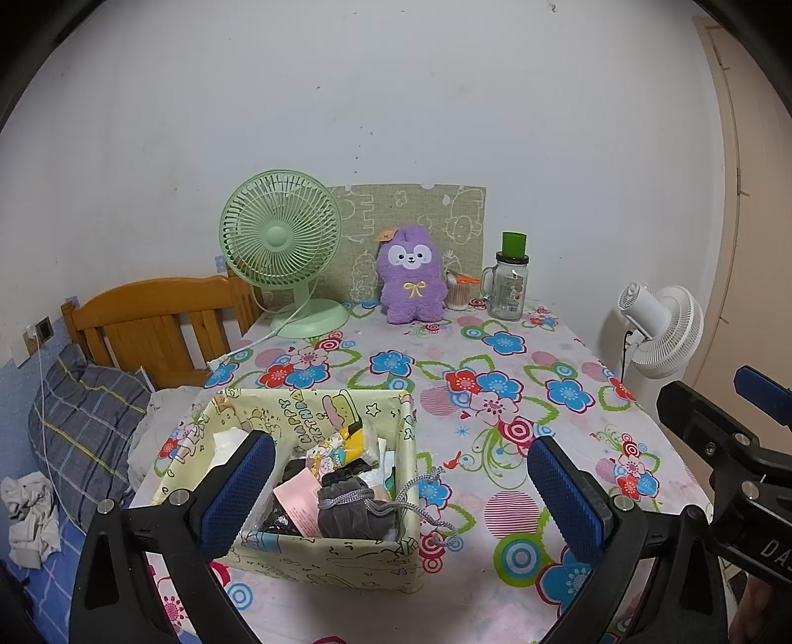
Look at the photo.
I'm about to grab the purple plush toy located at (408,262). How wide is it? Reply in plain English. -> The width of the purple plush toy located at (408,262) is 12.3 centimetres.
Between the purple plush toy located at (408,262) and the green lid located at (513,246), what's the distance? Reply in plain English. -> distance from the purple plush toy located at (408,262) to the green lid located at (513,246) is roughly 22.1 centimetres
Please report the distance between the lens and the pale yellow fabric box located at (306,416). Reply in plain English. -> The estimated depth of the pale yellow fabric box located at (306,416) from the camera is 28.4 centimetres.
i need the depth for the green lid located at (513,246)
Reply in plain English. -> Relative to the camera, the green lid located at (513,246) sits at a depth of 57.3 centimetres.
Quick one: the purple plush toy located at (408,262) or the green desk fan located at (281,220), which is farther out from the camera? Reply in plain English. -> Seen from the camera, of the green desk fan located at (281,220) and the purple plush toy located at (408,262) the further one is the purple plush toy.
